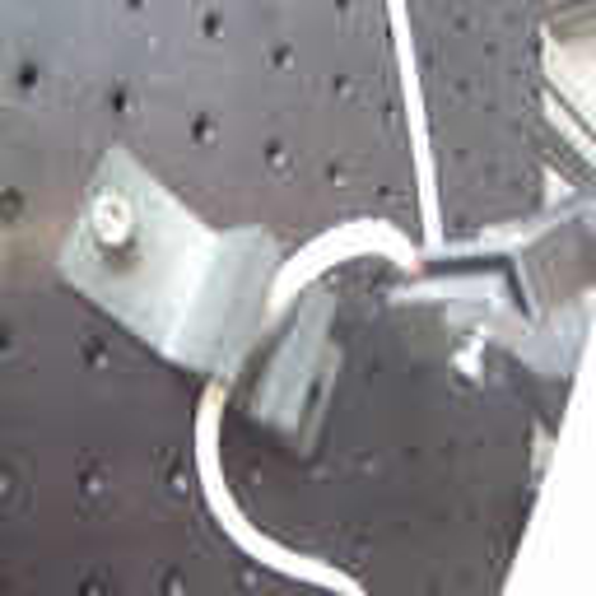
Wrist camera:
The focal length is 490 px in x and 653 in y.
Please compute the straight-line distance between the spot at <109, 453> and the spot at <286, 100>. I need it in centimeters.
9.3 centimeters
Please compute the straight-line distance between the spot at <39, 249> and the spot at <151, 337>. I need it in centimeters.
3.3 centimeters
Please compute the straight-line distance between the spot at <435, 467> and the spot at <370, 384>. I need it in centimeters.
5.0 centimeters
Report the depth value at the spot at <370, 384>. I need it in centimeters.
17.0 centimeters
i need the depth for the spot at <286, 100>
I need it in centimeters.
14.7 centimeters
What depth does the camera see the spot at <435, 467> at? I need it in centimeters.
19.4 centimeters
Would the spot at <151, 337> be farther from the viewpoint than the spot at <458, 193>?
No
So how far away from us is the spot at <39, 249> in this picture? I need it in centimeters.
10.5 centimeters
